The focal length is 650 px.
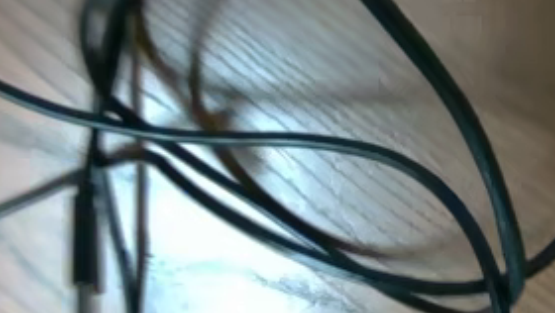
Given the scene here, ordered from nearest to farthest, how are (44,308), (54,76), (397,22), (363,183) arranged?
(397,22), (363,183), (54,76), (44,308)

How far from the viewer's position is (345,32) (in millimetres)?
218

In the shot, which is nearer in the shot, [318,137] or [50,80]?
[318,137]

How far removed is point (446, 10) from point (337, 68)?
0.135 feet

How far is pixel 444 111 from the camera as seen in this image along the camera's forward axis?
0.22 meters

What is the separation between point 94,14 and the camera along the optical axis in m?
0.24

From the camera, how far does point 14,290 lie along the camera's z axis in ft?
0.93

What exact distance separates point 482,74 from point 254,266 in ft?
0.37

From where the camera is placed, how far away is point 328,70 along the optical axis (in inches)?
8.78

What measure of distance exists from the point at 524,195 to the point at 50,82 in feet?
0.58

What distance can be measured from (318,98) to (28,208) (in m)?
0.13

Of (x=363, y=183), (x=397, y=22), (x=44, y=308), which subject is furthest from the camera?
(x=44, y=308)

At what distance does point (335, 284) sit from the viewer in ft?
0.80

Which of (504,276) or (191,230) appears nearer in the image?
(504,276)

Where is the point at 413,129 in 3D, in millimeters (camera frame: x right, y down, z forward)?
(48, -9, 221)

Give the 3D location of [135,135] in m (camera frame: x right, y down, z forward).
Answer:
(-0.051, -0.007, 0.247)

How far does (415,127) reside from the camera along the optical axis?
220 mm

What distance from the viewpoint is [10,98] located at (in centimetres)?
25.8

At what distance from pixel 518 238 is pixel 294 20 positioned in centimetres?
10.9

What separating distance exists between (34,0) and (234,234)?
0.358 feet

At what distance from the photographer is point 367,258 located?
0.781 feet

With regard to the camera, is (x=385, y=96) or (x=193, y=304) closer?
(x=385, y=96)

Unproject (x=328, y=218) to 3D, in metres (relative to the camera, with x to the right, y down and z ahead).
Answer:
(0.019, 0.023, 0.238)
